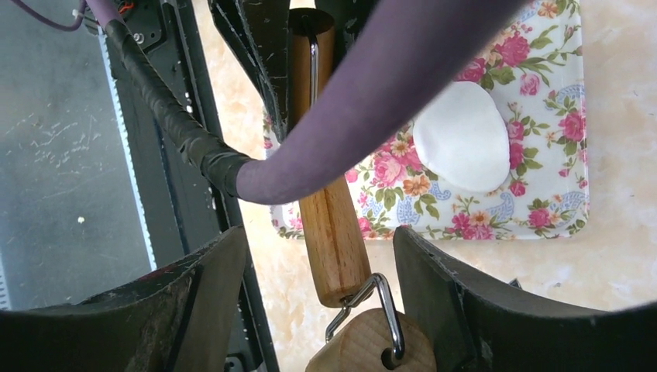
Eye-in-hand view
<question>Hit the dumpling wrapper sideways toward the farthest side edge of the frame. Which way is that, right or left?</question>
<answer>Left.</answer>
<question>Would denying that the wooden roller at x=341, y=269 is to the left of the dumpling wrapper be a mistake?</question>
<answer>Yes.</answer>
<question>Would the dumpling wrapper take up more of the picture if it were relocated to the rolling pin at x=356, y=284's position?</question>
<answer>Yes.</answer>
<question>Scanning the photo from top to bottom, do you reach the dumpling wrapper after the wooden roller?</question>
<answer>No.</answer>
<question>If a depth map placed the rolling pin at the distance where the dumpling wrapper really is, would the mapped distance for the rolling pin be too low or too high?</question>
<answer>Too high.</answer>
